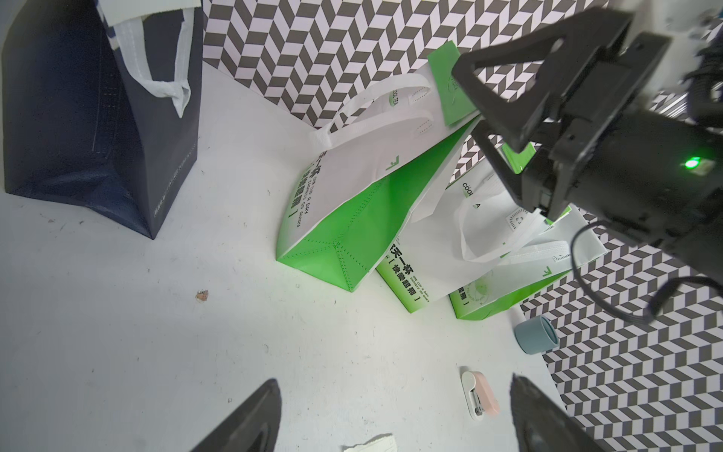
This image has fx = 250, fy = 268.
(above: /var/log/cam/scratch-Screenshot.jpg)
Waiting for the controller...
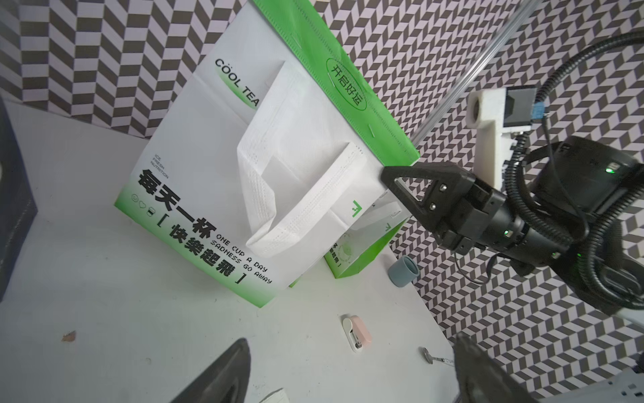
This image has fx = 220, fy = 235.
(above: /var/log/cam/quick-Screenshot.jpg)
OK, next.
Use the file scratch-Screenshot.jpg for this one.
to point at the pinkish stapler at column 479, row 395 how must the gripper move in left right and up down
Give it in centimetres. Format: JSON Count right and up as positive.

{"right_cm": 15.4, "up_cm": -30.3}

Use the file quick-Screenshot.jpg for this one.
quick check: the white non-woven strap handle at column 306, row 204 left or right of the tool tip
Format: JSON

{"result": "left"}

